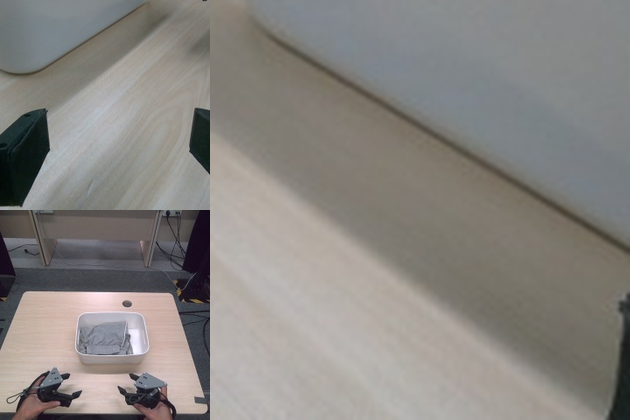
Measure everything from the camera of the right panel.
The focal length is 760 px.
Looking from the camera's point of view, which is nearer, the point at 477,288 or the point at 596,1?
the point at 596,1

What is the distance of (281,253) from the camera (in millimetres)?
192

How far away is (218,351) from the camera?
169mm

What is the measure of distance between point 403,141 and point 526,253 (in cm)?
5.3

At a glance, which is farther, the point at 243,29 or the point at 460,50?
the point at 243,29

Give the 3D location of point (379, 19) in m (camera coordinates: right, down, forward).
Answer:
(-0.012, -0.052, 0.215)

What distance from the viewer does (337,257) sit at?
19.2 cm

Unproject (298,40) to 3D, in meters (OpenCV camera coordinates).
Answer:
(-0.039, -0.053, 0.246)

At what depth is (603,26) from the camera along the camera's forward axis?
0.551 ft

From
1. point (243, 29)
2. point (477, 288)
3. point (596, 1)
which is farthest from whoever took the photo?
point (243, 29)

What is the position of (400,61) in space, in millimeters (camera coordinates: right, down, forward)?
(-6, -41, 218)

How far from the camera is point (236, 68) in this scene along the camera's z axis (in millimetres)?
248

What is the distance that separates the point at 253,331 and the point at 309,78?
10.0cm

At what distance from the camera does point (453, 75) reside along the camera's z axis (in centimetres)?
20.6

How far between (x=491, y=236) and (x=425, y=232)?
1.7cm

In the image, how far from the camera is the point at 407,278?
18.9 cm

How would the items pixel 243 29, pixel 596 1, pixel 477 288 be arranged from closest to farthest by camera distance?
pixel 596 1, pixel 477 288, pixel 243 29

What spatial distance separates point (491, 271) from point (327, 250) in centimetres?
4.2

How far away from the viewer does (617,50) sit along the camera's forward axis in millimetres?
169

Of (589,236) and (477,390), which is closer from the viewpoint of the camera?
(477,390)

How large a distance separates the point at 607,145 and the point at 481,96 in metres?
0.037

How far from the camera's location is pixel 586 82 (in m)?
0.178

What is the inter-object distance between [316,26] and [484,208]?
0.259ft
